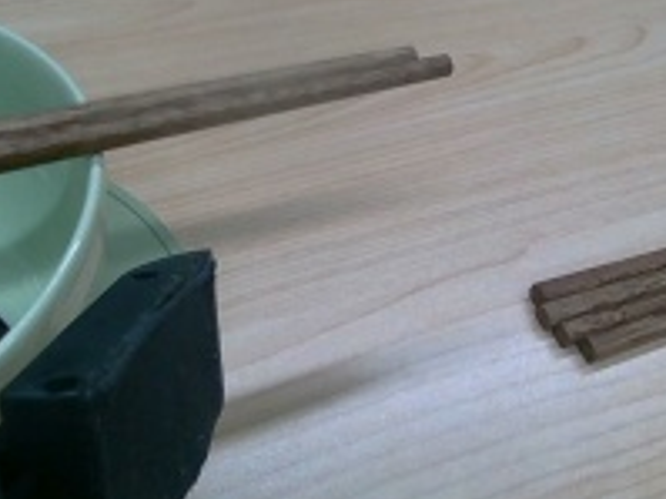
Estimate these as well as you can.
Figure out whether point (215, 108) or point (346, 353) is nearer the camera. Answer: point (215, 108)
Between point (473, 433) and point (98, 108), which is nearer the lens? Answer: point (98, 108)
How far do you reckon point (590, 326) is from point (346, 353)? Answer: about 2.8in
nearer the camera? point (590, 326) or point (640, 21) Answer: point (590, 326)
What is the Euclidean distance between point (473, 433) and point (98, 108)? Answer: about 4.7in
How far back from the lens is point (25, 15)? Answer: about 11.1in
